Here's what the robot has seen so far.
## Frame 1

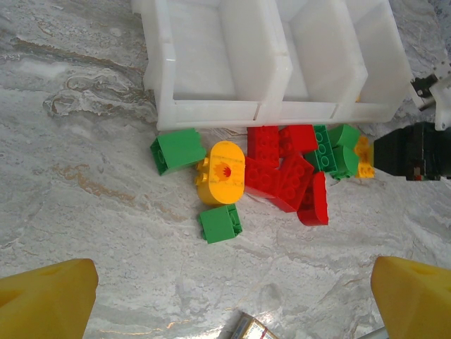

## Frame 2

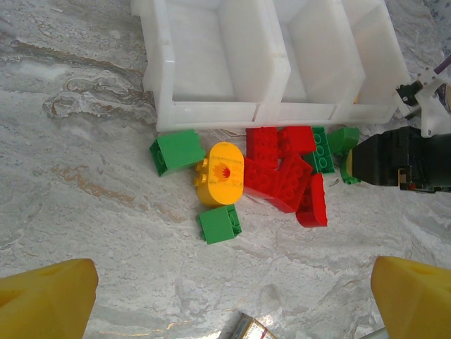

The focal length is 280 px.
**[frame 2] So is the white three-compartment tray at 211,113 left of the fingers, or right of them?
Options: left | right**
left

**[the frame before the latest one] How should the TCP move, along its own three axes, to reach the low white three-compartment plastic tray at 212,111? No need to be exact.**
left 0.02 meters, then up 0.01 meters, then forward 0.20 meters

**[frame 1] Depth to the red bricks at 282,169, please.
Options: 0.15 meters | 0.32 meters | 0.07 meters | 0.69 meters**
0.32 meters

